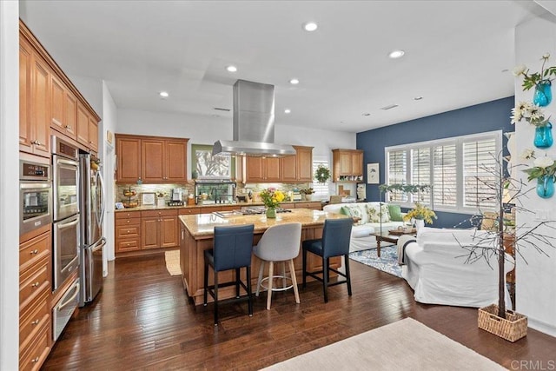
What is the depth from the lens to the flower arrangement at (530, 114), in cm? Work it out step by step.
Edges: (510, 111), (550, 117)
Physical span across the line of sight ≈ 38.0 cm
Apparent span = sqrt((550 - 510)^2 + (117 - 111)^2) = 40 px
Focal length ≈ 270 px
Depth = focal length * physical span / apparent span = 270 * 38.0 / 40 = 256.5 cm
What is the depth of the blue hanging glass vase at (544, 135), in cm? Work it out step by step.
Edges: (548, 122), (547, 148)
Physical span across the line of sight ≈ 24.4 cm
Apparent span = sqrt((548 - 547)^2 + (148 - 122)^2) = 26 px
Depth = focal length * physical span / apparent span = 270 * 24.4 / 26 = 253.4 cm
